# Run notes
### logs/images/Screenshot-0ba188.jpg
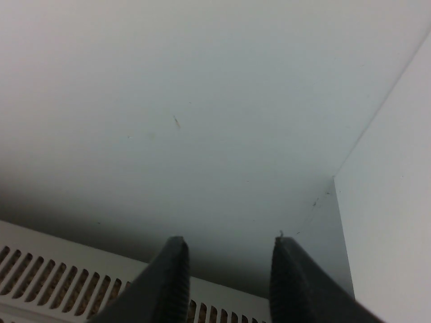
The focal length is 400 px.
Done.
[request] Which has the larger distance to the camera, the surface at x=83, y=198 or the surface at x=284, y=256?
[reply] surface at x=83, y=198
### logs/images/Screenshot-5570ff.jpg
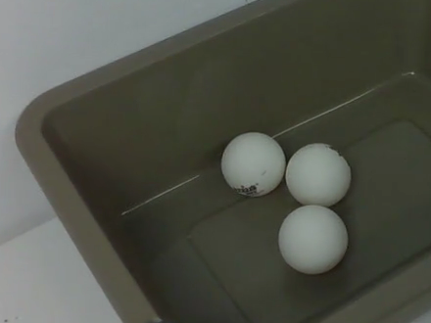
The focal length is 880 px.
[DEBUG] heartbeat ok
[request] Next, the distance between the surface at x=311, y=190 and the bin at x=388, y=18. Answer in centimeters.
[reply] 14.0
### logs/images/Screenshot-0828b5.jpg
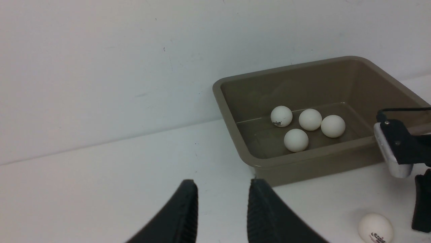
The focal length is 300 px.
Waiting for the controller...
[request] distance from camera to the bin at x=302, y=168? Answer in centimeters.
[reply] 43.2
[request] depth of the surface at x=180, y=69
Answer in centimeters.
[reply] 52.0
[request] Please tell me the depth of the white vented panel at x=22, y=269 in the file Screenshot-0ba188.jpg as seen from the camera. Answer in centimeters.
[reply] 62.1
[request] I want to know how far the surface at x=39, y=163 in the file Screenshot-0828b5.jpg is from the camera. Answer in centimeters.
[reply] 53.7
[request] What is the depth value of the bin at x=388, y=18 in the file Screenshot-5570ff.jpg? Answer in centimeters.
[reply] 58.4
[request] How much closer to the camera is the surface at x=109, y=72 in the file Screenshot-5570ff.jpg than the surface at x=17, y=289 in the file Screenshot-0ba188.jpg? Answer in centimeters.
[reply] 7.8
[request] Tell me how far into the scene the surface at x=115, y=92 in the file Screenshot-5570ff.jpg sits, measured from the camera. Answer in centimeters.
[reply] 50.7
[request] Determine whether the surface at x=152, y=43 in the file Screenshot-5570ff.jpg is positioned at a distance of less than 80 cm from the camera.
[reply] Yes.
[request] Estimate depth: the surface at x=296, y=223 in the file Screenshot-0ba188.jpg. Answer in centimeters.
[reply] 68.8
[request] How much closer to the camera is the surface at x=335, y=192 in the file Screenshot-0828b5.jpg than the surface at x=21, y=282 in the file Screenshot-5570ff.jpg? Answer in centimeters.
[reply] 7.9
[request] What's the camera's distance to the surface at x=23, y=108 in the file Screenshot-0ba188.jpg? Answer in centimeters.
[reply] 61.9
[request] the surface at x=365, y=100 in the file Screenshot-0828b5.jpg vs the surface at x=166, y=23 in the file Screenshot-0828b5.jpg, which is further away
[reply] surface at x=365, y=100 in the file Screenshot-0828b5.jpg
